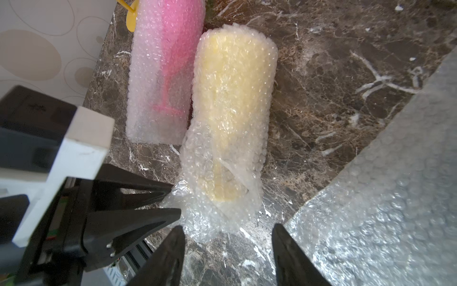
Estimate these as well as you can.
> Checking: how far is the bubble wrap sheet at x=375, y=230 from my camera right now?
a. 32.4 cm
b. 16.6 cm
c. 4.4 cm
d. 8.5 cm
b
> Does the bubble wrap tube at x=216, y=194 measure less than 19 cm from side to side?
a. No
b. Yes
b
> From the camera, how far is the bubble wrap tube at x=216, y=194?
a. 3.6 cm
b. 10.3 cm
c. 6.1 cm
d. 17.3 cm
d
